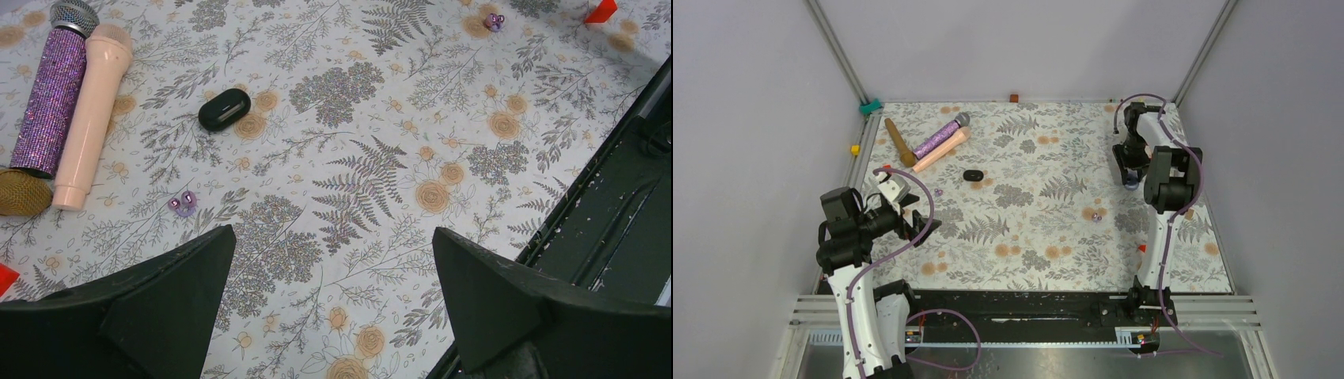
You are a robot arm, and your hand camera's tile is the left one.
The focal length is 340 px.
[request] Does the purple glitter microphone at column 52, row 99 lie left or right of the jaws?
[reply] Left.
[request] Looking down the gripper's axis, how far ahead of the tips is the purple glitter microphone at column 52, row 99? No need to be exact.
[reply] Around 24 centimeters.
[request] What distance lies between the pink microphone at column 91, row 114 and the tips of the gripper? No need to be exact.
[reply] Around 38 centimeters.
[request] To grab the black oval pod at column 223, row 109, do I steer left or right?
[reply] Left.
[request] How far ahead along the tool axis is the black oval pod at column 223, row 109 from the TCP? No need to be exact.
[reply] Around 25 centimeters.
